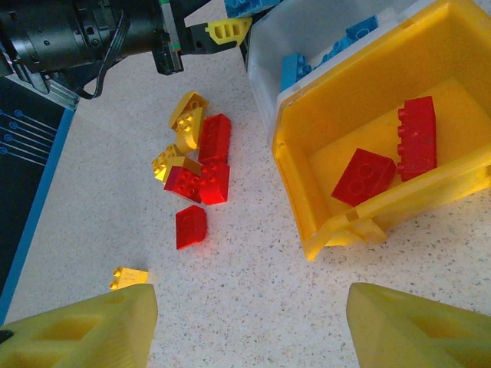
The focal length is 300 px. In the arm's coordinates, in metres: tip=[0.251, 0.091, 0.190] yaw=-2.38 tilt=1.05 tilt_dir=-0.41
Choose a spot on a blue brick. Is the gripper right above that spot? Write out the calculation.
Blue brick: pixel (295, 68)
Going straight down, the gripper lands at: (385, 320)
Gap right in the picture ≈ -0.032 m
Gap up in the picture ≈ 0.246 m
Picture right, in the arm's axes = (cos(yaw), sin(yaw)) = (cos(-2.38), sin(-2.38)) = (-0.724, -0.690)
Picture up, in the arm's axes = (-sin(yaw), cos(yaw)) = (0.690, -0.724)
Move = gap right × picture right + gap up × picture up = -0.032 × (-0.724, -0.690) + 0.246 × (0.690, -0.724) = (0.193, -0.156) m
Target = tip + move = (0.251, 0.091) + (0.193, -0.156) = (0.444, -0.065) m
Distance to move = √(0.193² + (-0.156)²) = 0.248 m
Lined up (within 0.02 m)? 0.248 ≥ 0.02, so no
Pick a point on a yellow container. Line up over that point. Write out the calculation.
Yellow container: pixel (435, 54)
Going straight down, the gripper lands at: (385, 320)
Gap right in the picture ≈ 0.084 m
Gap up in the picture ≈ 0.184 m
Picture right, in the arm's axes = (cos(yaw), sin(yaw)) = (cos(-2.38), sin(-2.38)) = (-0.724, -0.690)
Picture up, in the arm's axes = (-sin(yaw), cos(yaw)) = (0.690, -0.724)
Move = gap right × picture right + gap up × picture up = 0.084 × (-0.724, -0.690) + 0.184 × (0.690, -0.724) = (0.066, -0.191) m
Target = tip + move = (0.251, 0.091) + (0.066, -0.191) = (0.317, -0.100) m
Distance to move = √(0.066² + (-0.191)²) = 0.202 m
Lined up before the move (within 0.02 m)? 0.202 ≥ 0.02, so no
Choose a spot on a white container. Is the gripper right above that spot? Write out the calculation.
White container: pixel (305, 27)
Going straight down, the gripper lands at: (385, 320)
Gap right in the picture ≈ -0.012 m
Gap up in the picture ≈ 0.286 m
Picture right, in the arm's axes = (cos(yaw), sin(yaw)) = (cos(-2.38), sin(-2.38)) = (-0.724, -0.690)
Picture up, in the arm's axes = (-sin(yaw), cos(yaw)) = (0.690, -0.724)
Move = gap right × picture right + gap up × picture up = -0.012 × (-0.724, -0.690) + 0.286 × (0.690, -0.724) = (0.206, -0.199) m
Target = tip + move = (0.251, 0.091) + (0.206, -0.199) = (0.457, -0.108) m
Distance to move = √(0.206² + (-0.199)²) = 0.286 m
Lined up (within 0.02 m)? 0.286 ≥ 0.02, so no
